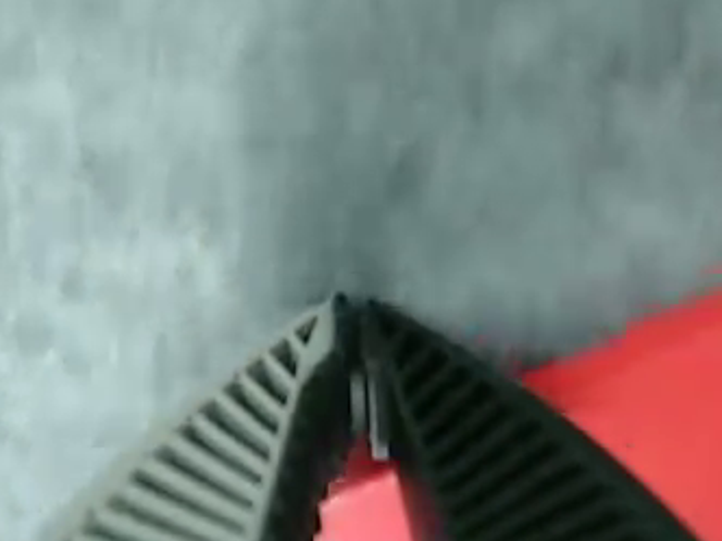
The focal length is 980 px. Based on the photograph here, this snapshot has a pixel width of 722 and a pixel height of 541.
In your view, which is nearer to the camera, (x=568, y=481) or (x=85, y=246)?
(x=568, y=481)

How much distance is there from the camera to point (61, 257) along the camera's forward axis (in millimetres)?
117

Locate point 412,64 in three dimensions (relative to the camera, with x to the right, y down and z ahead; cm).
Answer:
(0.5, -2.2, 10.4)

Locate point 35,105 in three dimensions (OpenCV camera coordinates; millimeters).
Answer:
(-35, -18, 109)

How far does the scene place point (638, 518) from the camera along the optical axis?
8.8 cm

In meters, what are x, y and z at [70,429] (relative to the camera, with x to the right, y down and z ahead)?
(-0.036, 0.020, 0.128)

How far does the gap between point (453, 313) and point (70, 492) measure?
0.055m

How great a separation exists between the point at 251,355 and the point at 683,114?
0.180ft

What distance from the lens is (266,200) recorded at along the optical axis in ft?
0.370

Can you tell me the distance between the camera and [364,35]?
0.103m

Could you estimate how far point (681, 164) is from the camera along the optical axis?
10.8cm

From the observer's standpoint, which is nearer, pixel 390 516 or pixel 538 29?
pixel 538 29

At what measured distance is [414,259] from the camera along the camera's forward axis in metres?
0.115

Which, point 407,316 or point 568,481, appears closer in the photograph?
point 568,481

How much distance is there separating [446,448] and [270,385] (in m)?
0.022

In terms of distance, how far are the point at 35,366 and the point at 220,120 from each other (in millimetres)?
40

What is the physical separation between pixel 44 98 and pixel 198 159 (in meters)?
0.017

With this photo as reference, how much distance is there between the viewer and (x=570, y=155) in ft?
0.355

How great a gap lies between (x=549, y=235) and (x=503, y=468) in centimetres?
2.9

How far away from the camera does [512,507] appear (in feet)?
0.302

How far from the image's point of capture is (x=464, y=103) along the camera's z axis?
0.106 meters
